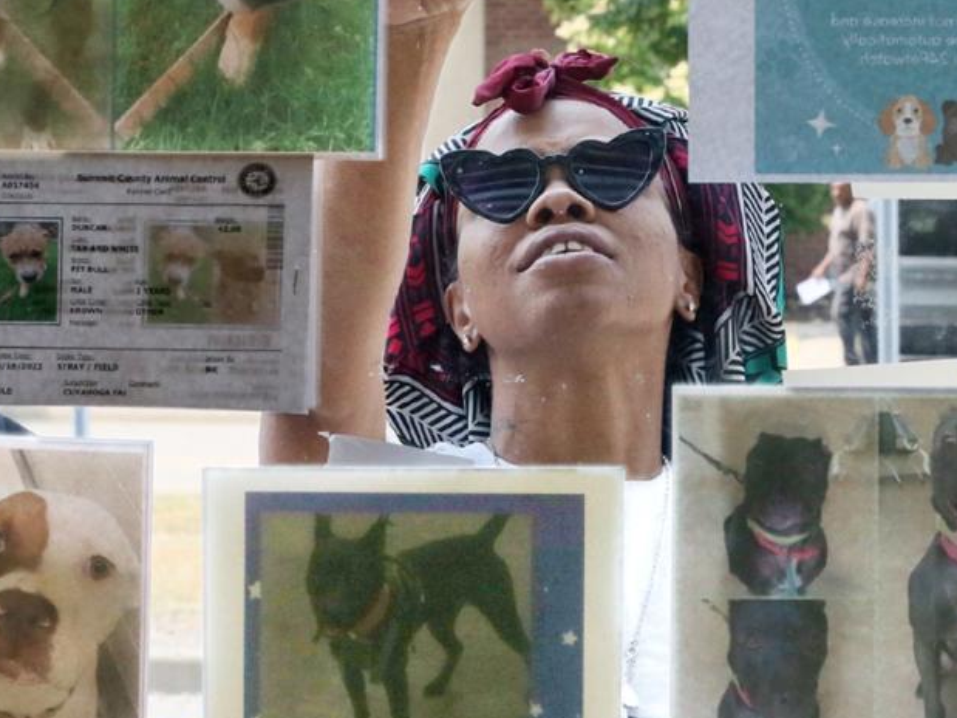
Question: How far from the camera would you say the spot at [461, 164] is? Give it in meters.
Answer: 1.751 meters

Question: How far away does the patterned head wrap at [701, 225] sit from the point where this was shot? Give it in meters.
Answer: 1.788 meters

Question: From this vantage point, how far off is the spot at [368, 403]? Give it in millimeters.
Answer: 1709 millimeters

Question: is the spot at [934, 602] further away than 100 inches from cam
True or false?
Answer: False

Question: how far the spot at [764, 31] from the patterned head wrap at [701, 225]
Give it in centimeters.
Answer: 18.5 centimeters

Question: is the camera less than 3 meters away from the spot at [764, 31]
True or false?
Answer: True

